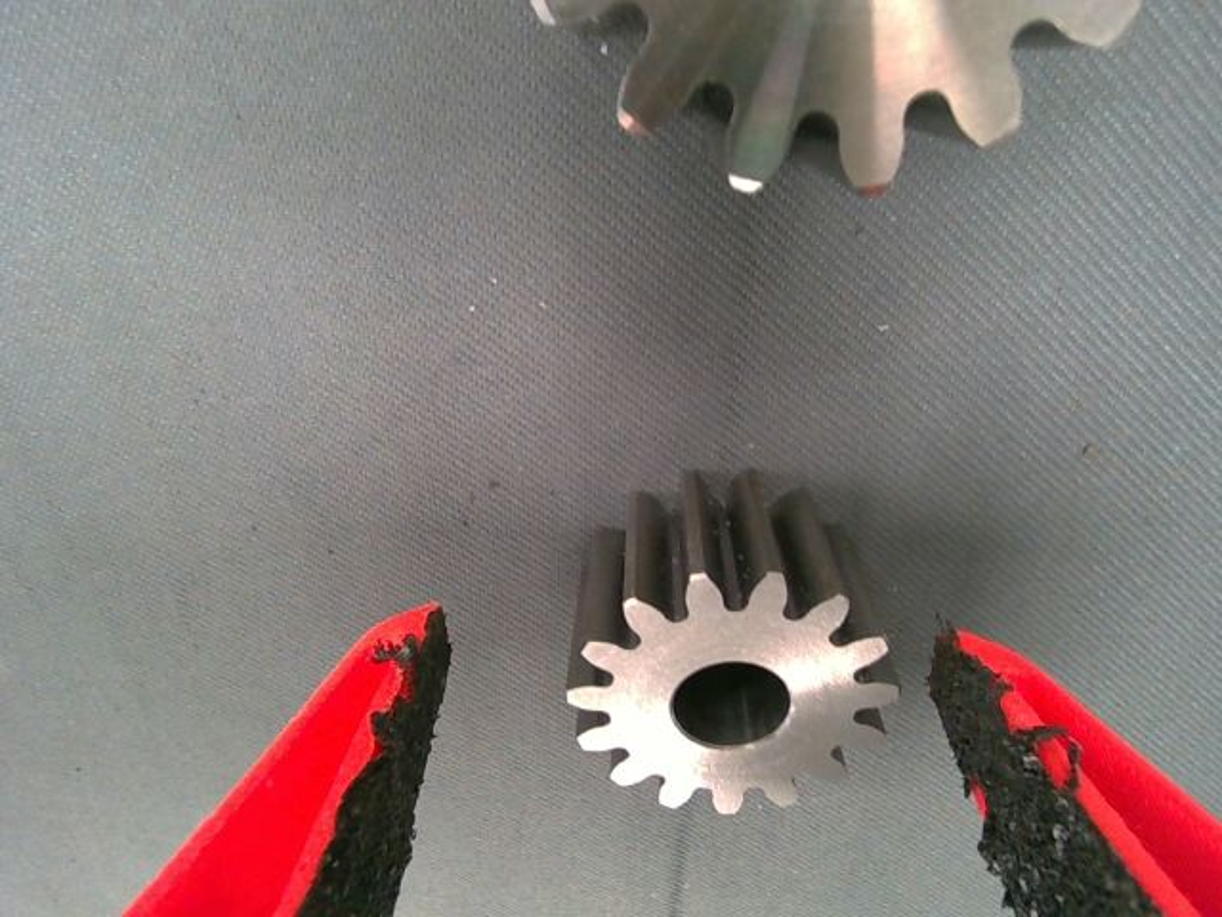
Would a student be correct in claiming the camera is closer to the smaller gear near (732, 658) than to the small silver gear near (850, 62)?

no

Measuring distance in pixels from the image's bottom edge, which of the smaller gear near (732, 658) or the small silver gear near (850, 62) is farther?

the small silver gear

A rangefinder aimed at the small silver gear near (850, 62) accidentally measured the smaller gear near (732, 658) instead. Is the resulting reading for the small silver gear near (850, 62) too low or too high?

too high

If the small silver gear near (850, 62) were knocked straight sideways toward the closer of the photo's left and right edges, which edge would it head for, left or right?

right

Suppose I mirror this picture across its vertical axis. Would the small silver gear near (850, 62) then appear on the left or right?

left

